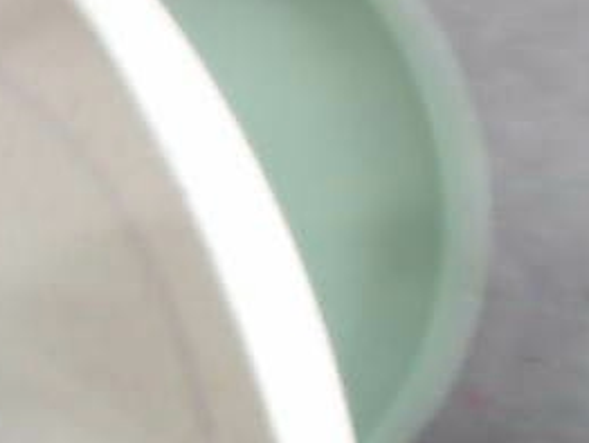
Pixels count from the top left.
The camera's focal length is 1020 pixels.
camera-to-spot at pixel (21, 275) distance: 15.5 centimeters.
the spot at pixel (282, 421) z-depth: 9.0 centimeters.
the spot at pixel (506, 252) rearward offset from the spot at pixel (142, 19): 37.7 centimeters.
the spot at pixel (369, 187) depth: 31.0 centimeters.
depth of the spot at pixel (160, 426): 14.4 centimeters.
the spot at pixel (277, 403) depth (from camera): 9.0 centimeters.
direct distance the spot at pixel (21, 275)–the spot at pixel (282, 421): 7.6 centimeters.
